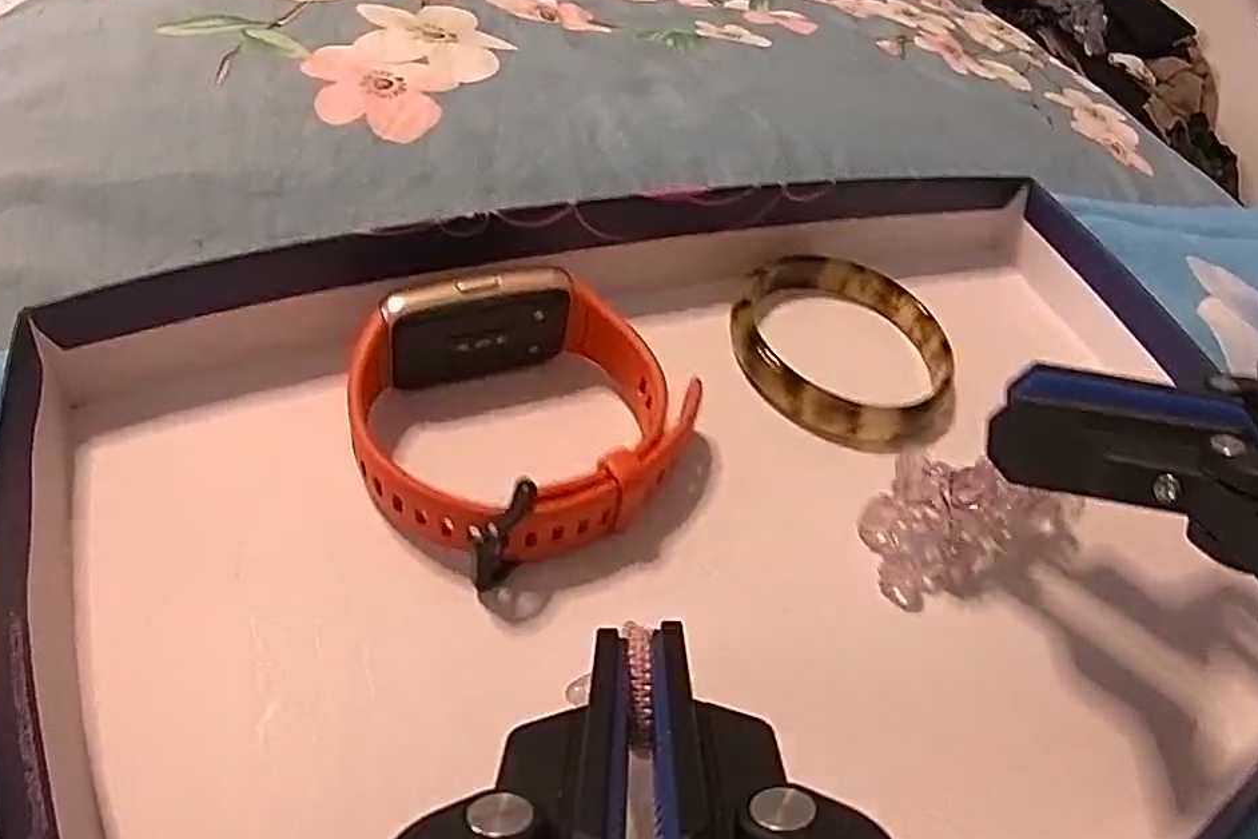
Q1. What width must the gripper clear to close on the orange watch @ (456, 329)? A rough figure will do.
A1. about 66 mm

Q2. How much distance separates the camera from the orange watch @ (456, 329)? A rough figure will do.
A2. about 170 mm

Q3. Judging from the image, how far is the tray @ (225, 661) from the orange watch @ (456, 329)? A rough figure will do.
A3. about 82 mm

